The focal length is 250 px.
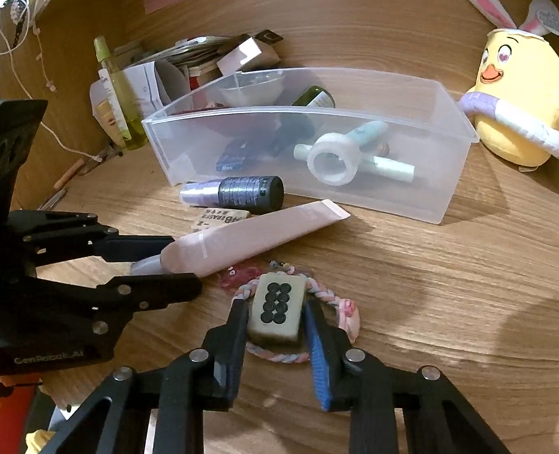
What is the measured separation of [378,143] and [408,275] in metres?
0.080

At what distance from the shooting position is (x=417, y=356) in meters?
0.098

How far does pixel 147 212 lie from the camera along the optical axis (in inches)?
8.67

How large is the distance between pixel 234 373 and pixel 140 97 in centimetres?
41.0

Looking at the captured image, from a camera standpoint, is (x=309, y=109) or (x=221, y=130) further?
(x=221, y=130)

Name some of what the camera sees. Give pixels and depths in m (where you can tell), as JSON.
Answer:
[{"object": "clear plastic bin", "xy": [420, 197]}, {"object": "green spray bottle", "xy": [120, 93], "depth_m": 0.299}, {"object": "mahjong tile", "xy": [278, 307], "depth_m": 0.115}, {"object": "pink braided ring", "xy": [344, 313]}, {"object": "white tape roll", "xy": [332, 163], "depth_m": 0.162}, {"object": "yellow chick plush", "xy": [523, 97]}]

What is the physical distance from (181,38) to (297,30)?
0.761 ft

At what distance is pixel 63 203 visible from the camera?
0.966 feet

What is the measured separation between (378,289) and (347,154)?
84 millimetres

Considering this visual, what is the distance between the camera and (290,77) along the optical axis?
0.266 m

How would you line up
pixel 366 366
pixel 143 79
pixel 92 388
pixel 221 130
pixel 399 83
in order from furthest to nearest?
pixel 143 79
pixel 399 83
pixel 221 130
pixel 92 388
pixel 366 366

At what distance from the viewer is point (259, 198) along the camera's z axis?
17.2cm

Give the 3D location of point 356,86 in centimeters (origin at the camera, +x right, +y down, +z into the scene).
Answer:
(8.7, -16.0, 24.4)

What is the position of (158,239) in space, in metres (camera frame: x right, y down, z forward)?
(-0.080, 0.007, 0.154)

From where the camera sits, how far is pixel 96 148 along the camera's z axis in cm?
40.9

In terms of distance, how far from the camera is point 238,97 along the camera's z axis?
307 millimetres

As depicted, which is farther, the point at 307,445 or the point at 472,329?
the point at 472,329

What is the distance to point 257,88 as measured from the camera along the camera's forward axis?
11.51 inches
